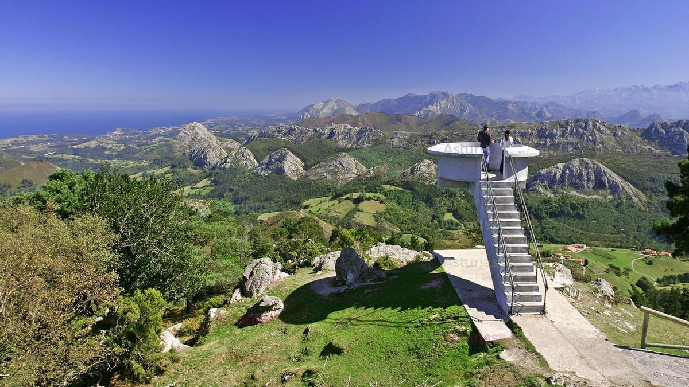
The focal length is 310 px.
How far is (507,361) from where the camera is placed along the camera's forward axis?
7566mm

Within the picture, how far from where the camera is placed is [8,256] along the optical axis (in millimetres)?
10172

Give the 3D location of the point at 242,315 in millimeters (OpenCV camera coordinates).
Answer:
(-5050, 6031, 15492)

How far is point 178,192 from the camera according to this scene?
2403cm

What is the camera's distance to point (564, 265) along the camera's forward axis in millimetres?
16500

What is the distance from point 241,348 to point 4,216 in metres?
16.4

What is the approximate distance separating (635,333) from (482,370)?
6005mm

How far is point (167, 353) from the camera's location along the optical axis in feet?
39.2

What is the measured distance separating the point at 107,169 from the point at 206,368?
24.6 m

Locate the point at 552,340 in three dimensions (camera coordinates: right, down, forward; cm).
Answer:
(551, 390, 830)

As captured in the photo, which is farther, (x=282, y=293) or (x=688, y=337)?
(x=282, y=293)

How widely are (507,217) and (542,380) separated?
5733 mm

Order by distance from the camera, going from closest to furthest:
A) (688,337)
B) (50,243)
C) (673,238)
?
(688,337)
(50,243)
(673,238)

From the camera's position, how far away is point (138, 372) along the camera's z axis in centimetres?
1081

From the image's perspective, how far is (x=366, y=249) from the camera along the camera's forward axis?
2981 centimetres

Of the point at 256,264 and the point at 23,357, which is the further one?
the point at 256,264

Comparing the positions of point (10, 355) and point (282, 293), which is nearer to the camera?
point (10, 355)

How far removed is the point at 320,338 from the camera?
11.8 metres

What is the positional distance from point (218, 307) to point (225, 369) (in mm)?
6382

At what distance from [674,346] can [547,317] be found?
2.68m

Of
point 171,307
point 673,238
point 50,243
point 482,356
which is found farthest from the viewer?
point 171,307

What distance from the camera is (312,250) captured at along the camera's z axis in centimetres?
2700

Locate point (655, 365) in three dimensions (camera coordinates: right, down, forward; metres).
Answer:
(7.18, 3.97, 7.21)
